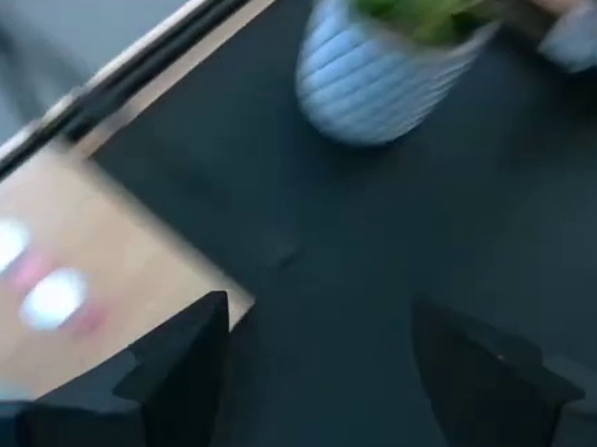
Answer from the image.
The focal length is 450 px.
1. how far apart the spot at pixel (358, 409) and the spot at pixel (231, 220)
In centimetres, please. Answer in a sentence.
It's about 18.7cm.
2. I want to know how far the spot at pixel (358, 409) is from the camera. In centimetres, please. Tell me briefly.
Estimated at 34.9cm.
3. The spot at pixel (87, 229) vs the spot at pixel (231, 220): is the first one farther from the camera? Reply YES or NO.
NO
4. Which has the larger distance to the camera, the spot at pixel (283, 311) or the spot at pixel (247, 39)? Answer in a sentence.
The spot at pixel (247, 39), it's more distant.
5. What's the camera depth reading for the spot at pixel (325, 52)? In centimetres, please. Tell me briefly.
Approximately 36.2cm.
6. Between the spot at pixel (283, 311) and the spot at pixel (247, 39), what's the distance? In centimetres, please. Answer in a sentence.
It's about 28.0cm.
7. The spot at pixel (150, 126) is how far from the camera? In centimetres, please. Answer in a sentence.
It's about 39.9cm away.
